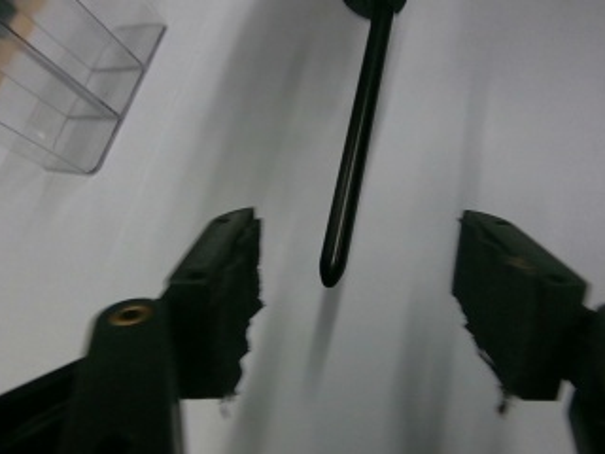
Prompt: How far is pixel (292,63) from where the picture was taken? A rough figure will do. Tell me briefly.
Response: The range from the camera to pixel (292,63) is 24 cm.

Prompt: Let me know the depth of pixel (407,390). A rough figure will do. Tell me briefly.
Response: Along the camera's viewing axis, pixel (407,390) is 15 cm out.

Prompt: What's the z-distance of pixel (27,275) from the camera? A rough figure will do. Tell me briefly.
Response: Pixel (27,275) sits 26 cm from the camera.

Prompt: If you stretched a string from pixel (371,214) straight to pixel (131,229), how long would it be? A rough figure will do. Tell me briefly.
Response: The actual distance between pixel (371,214) and pixel (131,229) is close to 14 cm.

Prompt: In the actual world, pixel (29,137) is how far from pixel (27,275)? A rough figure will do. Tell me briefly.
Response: A string stretched from pixel (29,137) to pixel (27,275) would measure 9 cm.

